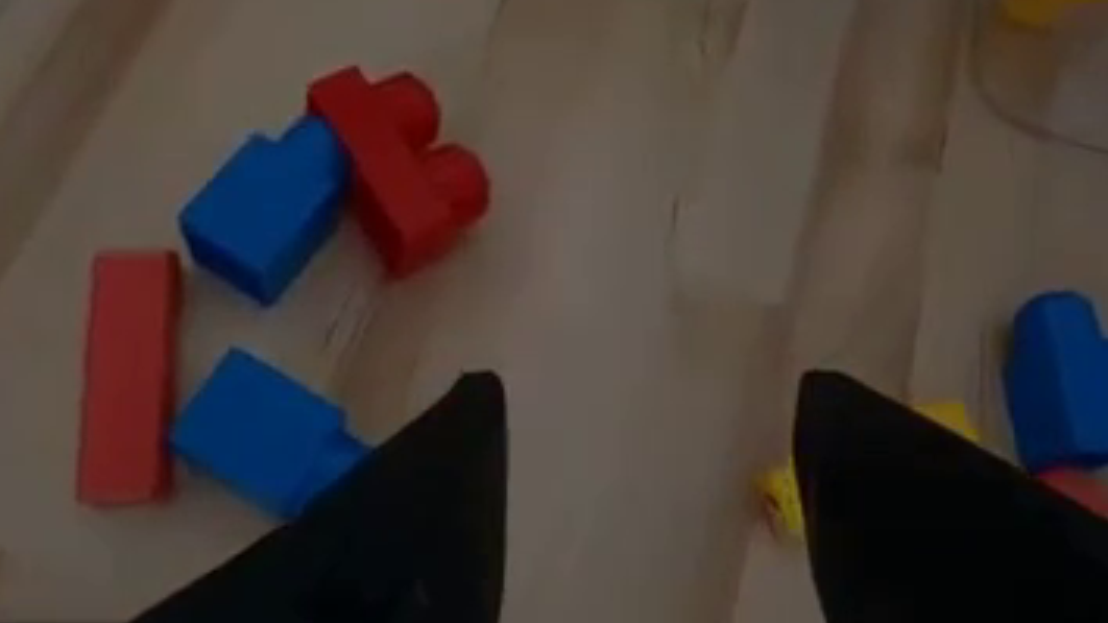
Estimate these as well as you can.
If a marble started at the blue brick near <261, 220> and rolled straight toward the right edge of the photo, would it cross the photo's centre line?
Yes
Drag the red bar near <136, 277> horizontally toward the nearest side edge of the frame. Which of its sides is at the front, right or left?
Left
